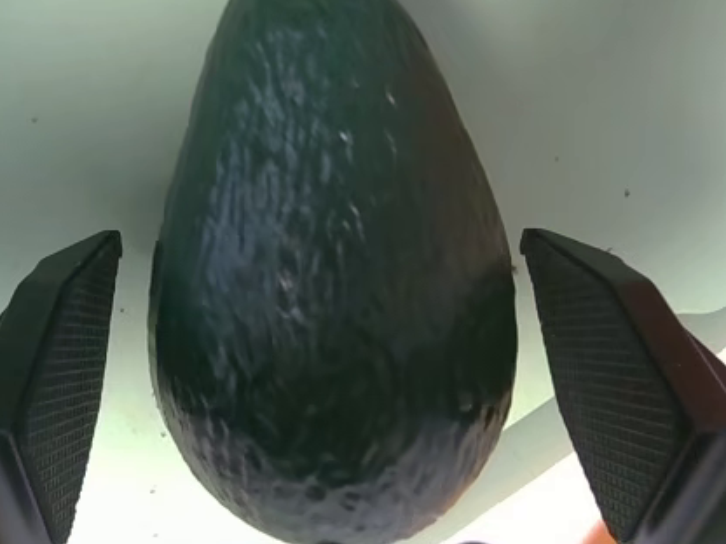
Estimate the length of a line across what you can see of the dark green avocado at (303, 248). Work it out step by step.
Physical span ≈ 5.5 cm
Opposite edges: (161, 238), (509, 263)
Span in the image = √((509 − 161)² + (263 − 238)²) = 349 px
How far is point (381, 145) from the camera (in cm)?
9.9
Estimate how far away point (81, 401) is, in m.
0.103
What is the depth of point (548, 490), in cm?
19.2
